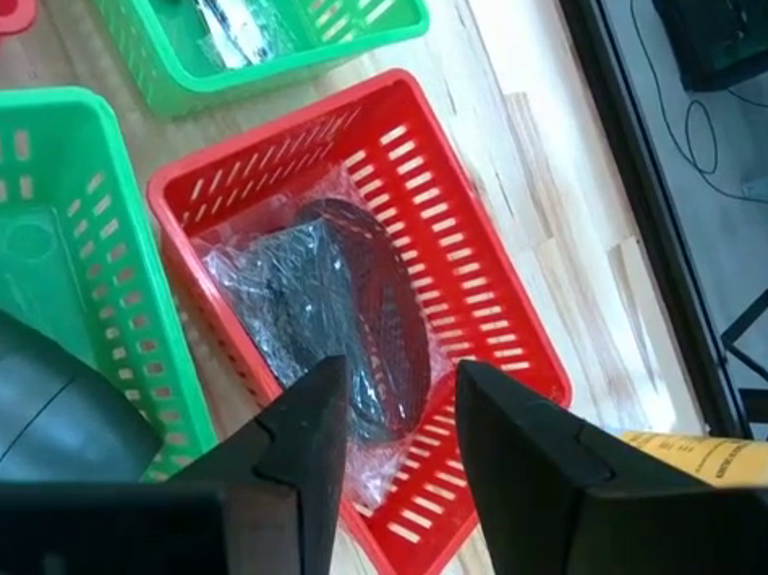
In the pointing direction, the distance still to close between the jaws and the red basket @ (x=368, y=130) is 127 mm.
To line up on the red basket @ (x=368, y=130), the camera view shows the gripper should go up.
The TCP must translate sideways to align with the red basket @ (x=368, y=130), by 4 mm to the left.
